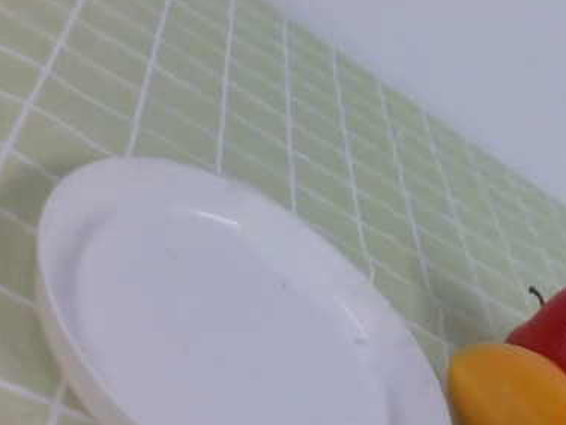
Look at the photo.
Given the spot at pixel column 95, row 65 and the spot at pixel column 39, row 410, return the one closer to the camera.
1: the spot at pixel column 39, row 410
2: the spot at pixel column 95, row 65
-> 1
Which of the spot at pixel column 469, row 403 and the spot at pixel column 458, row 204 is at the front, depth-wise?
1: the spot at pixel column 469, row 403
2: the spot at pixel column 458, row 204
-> 1
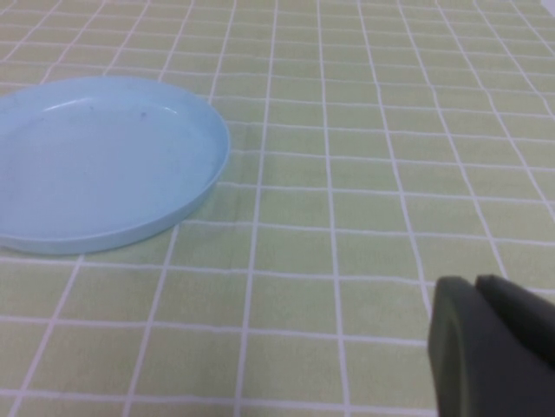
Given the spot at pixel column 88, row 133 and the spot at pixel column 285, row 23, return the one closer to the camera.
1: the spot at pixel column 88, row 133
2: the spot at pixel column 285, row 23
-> 1
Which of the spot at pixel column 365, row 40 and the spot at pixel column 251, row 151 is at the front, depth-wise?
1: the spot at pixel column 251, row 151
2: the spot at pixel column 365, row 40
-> 1
